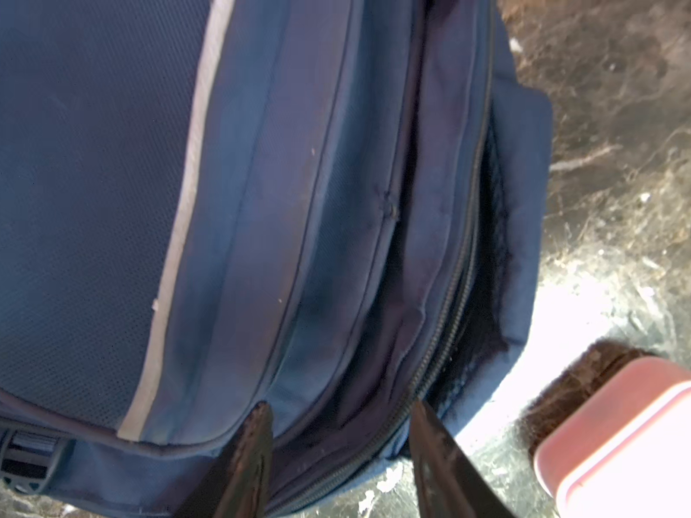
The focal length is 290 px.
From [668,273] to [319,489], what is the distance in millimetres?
193

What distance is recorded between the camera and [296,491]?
0.126 meters

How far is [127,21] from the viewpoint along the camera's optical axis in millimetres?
113

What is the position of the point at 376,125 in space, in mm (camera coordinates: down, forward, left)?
(-48, 110, -12)

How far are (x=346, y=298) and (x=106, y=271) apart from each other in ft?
0.346

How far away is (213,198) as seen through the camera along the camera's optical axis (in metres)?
0.115

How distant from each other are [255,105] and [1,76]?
11.9cm

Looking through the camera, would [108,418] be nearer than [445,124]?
No

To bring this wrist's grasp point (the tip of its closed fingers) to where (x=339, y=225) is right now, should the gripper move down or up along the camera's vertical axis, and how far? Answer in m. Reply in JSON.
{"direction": "up", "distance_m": 0.061}

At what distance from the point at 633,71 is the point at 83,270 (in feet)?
0.894

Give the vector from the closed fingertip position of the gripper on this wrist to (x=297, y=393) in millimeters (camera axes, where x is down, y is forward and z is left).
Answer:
(8, 36, 19)

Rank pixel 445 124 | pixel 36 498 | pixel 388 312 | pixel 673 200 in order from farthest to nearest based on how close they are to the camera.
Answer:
pixel 36 498 > pixel 673 200 > pixel 388 312 > pixel 445 124

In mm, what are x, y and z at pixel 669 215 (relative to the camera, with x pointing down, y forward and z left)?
(-20, 147, -160)

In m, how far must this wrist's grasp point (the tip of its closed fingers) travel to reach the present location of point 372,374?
0.034

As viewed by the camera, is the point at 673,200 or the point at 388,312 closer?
the point at 388,312

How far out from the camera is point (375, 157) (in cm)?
11.3

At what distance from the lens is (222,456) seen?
7.1 centimetres

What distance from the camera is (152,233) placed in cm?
12.0

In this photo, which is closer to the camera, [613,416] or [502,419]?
[613,416]

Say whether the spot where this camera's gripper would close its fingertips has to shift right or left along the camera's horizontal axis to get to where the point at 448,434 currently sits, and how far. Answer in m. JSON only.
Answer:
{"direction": "right", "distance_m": 0.030}

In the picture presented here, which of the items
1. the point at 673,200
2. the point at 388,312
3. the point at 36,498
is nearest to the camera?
the point at 388,312

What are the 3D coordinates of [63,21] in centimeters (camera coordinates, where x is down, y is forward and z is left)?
(-9.4, 11.6, 11.9)

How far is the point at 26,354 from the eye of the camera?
132 millimetres

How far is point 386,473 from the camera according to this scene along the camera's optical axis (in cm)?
17.8

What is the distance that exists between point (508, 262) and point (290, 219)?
3.21 inches

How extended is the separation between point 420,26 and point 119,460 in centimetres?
23.9

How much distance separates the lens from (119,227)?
0.122 meters
